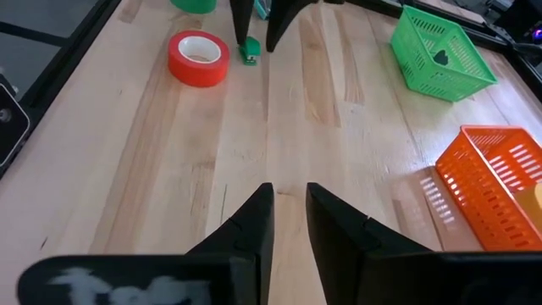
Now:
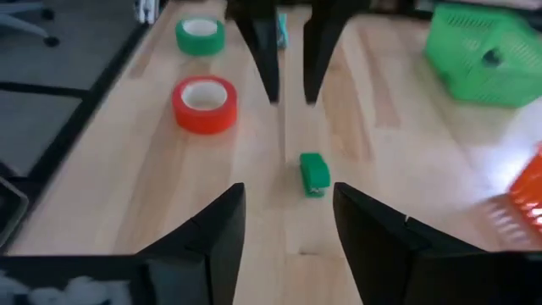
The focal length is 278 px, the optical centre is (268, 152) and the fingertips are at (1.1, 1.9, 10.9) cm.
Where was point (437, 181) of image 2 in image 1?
[387, 151]
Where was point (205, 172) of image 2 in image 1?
[197, 119]
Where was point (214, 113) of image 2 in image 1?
[209, 67]
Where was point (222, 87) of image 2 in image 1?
[216, 45]
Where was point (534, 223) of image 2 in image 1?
[450, 188]
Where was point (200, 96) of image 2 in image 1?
[196, 49]
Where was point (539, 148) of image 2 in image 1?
[463, 130]
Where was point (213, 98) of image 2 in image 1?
[208, 54]
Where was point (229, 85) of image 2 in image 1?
[223, 44]
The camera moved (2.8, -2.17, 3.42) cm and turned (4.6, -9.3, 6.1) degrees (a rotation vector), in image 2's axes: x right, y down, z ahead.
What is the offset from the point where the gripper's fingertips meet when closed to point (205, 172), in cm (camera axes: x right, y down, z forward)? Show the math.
Match in image 1: (197, 119)
Lens distortion: small
With the camera's turn undone = (197, 119) rotated by (-4.6, 9.3, -6.1) degrees = (242, 147)
Shift in x = 242 - 205 = 37 px
Pixels from centre = 242 - 268 = -26 px
Depth = (focal length × move right - pixels from centre × move ahead) / shift = (278 × 2.8 - (-26) × 3.42) / 37 = (778.4 - (-88.92)) / 37 = 867.32 / 37 = 23.4 cm
Right of the camera = (x - centre x) × depth / focal length = (205 - 268) × 23.4 / 278 = -5.3 cm
Down from the camera = (y - centre y) × depth / focal length = (172 - 152) × 23.4 / 278 = 1.7 cm
From the fingertips = (right, down, depth) - fingertips = (-5.3, 1.7, 23.4) - (1.1, 1.9, 10.9) = (-6.4, -0.2, 12.5) cm
If I closed now, would that point be between the fingertips? no
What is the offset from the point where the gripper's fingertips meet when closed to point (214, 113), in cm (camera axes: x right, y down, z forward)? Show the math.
Match in image 1: (209, 67)
Lens distortion: small
With the camera's turn undone = (209, 67) rotated by (-4.6, 9.3, -6.1) degrees = (249, 97)
Shift in x = 249 - 214 = 35 px
Pixels from centre = 249 - 268 = -19 px
Depth = (focal length × move right - pixels from centre × move ahead) / shift = (278 × 2.8 - (-19) × 3.42) / 35 = (778.4 - (-64.98)) / 35 = 843.38 / 35 = 24.1 cm
Right of the camera = (x - centre x) × depth / focal length = (214 - 268) × 24.1 / 278 = -4.7 cm
Down from the camera = (y - centre y) × depth / focal length = (113 - 152) × 24.1 / 278 = -3.4 cm
From the fingertips = (right, down, depth) - fingertips = (-4.7, -3.4, 24.1) - (1.1, 1.9, 10.9) = (-5.8, -5.3, 13.2) cm
If I closed now, would that point be between the fingertips? no
